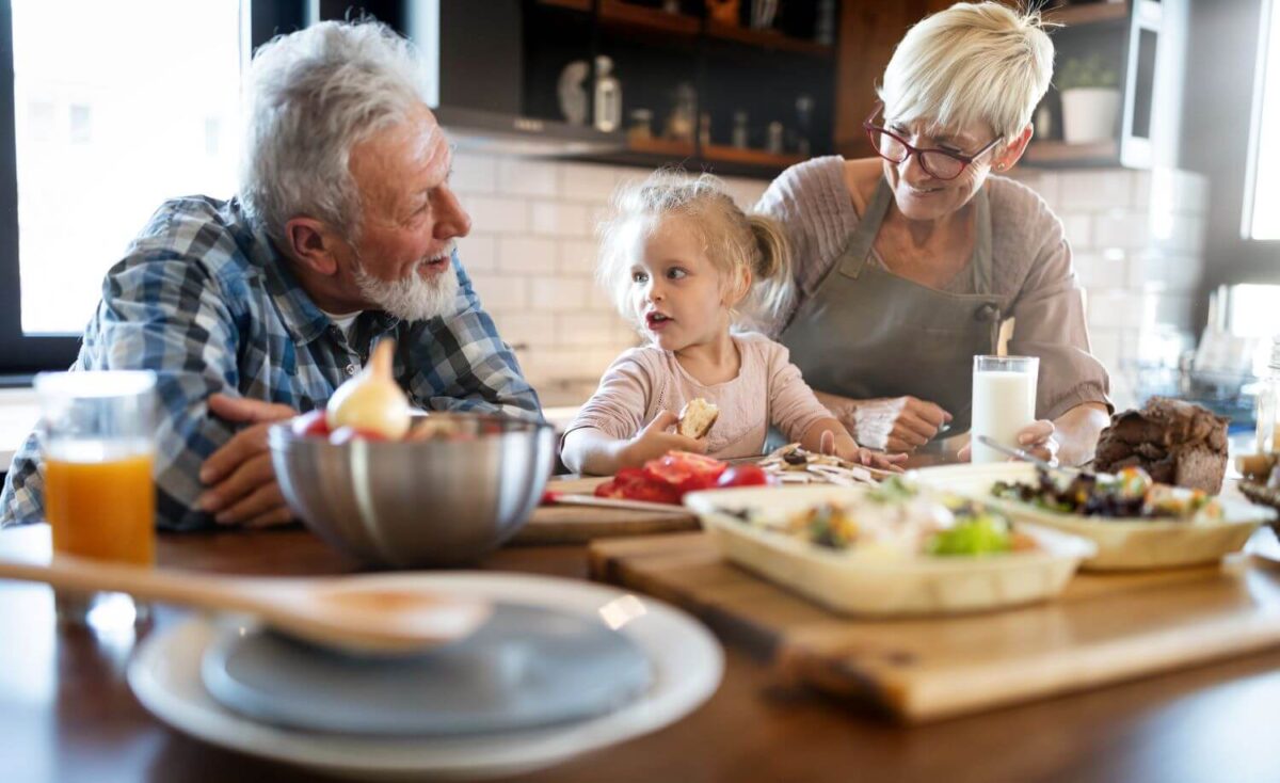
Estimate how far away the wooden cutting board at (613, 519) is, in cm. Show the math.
Edge pixels: (526, 523), (697, 523)
Actual size ≈ 18.3 cm
Size in the image = 697 - 526 = 171 px
Focal length ≈ 1100 px
Distance = focal length × actual size / size in the image = 1100 × 18.3 / 171 = 117.7 cm
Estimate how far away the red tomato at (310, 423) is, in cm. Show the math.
Edge pixels: (291, 423), (328, 423)
Actual size ≈ 3.2 cm
Size in the image = 328 - 291 = 37 px
Distance = focal length × actual size / size in the image = 1100 × 3.2 / 37 = 95.1 cm
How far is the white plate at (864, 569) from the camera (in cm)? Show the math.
Edge pixels: (684, 502), (1065, 587)
Actual size ≈ 29.2 cm
Size in the image = √((1065 - 684)² + (587 - 502)²) = 390 px
Distance = focal length × actual size / size in the image = 1100 × 29.2 / 390 = 82.4 cm
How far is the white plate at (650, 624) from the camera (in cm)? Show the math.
Edge pixels: (128, 673), (722, 673)
Actual size ≈ 32.6 cm
Size in the image = 722 - 128 = 594 px
Distance = focal length × actual size / size in the image = 1100 × 32.6 / 594 = 60.4 cm
